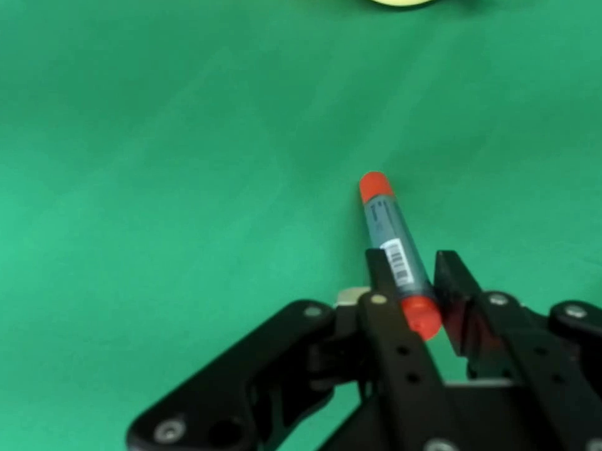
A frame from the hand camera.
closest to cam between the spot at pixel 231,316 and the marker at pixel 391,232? marker at pixel 391,232
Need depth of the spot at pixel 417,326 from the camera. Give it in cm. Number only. 14.7
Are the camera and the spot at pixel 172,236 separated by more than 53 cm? No.
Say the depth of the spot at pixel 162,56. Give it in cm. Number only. 32.7
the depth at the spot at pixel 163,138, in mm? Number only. 308
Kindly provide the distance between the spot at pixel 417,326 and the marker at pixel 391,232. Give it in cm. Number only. 5.1
